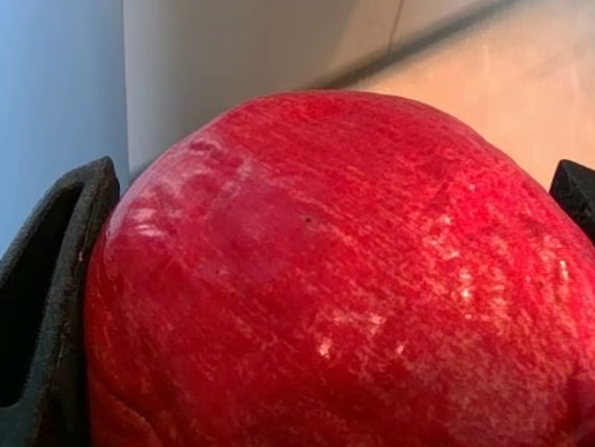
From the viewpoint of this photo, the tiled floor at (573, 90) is 61.7 inches away.
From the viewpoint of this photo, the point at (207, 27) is 40.7 inches away.
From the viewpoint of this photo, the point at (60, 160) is 34.9 inches away.
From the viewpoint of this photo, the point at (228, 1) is 40.2 inches away.
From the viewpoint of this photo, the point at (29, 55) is 30.0 inches away.
